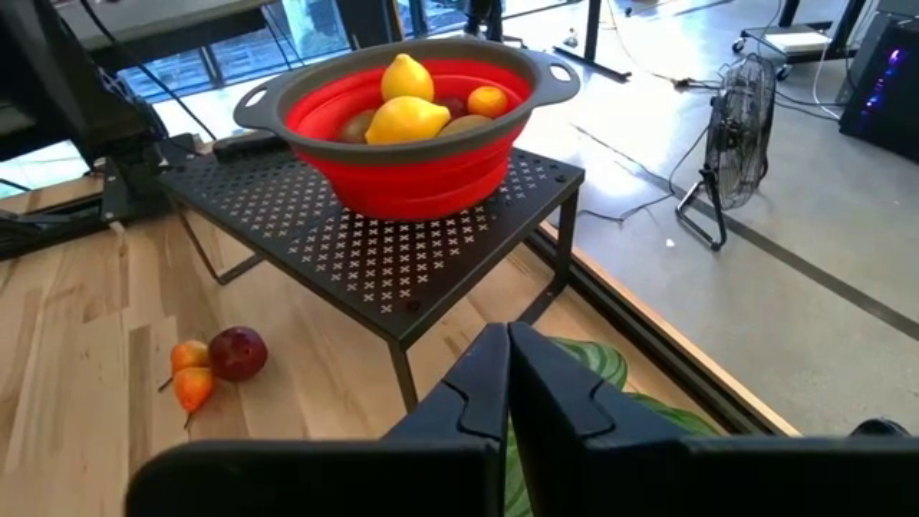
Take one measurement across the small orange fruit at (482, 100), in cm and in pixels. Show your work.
True span ≈ 3.1 cm
Edge pixels: (468, 97), (506, 105)
Apparent span = √((506 − 468)² + (105 − 97)²) = 39 px
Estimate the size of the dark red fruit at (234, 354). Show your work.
True span ≈ 4.7 cm
Edge pixels: (211, 367), (263, 340)
Apparent span = √((263 − 211)² + (367 − 340)²) = 59 px
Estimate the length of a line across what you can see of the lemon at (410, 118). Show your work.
True span ≈ 5.7 cm
Edge pixels: (373, 121), (450, 116)
Apparent span = √((450 − 373)² + (121 − 116)²) = 77 px
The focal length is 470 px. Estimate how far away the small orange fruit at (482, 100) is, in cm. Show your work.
Depth = focal length × true span / apparent span = 470 × 3.1 / 39 = 37.4 cm
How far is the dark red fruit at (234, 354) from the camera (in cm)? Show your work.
Depth = focal length × true span / apparent span = 470 × 4.7 / 59 = 37.4 cm
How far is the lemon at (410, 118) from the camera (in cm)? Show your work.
Depth = focal length × true span / apparent span = 470 × 5.7 / 77 = 34.8 cm
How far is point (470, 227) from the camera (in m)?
0.337
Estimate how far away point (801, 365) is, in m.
1.338
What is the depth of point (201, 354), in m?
0.410
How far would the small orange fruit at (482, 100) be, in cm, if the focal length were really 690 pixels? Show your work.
Depth = focal length × true span / apparent span = 690 × 3.1 / 39 = 54.8 cm
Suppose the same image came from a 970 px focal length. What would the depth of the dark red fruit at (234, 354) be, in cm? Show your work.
Depth = focal length × true span / apparent span = 970 × 4.7 / 59 = 77.3 cm
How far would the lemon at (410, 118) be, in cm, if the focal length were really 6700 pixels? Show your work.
Depth = focal length × true span / apparent span = 6700 × 5.7 / 77 = 496.0 cm
